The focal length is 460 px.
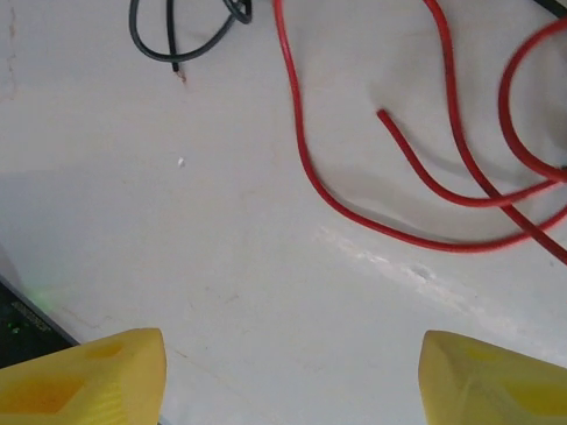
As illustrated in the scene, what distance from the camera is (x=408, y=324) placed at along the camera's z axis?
0.183 m

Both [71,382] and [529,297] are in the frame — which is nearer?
[71,382]

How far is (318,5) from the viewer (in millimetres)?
172

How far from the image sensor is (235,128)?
20.7 cm

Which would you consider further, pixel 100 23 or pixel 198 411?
pixel 198 411

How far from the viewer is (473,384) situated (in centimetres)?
7.1

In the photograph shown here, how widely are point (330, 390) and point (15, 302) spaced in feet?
0.899

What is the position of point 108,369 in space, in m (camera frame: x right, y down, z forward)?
(-0.028, 0.025, 0.074)

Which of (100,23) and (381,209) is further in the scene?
(100,23)

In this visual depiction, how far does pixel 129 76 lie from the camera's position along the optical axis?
0.780ft

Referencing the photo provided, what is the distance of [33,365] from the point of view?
0.076 meters

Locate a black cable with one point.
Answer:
(134, 20)

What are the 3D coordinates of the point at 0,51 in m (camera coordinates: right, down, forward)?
(-0.190, -0.108, 0.301)

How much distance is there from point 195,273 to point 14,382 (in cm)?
17.3

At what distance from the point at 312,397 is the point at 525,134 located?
0.487 ft

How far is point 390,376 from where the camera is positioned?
0.632ft

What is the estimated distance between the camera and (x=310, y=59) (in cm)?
17.9

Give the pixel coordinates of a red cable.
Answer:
[297,108]

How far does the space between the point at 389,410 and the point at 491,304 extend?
0.068 m
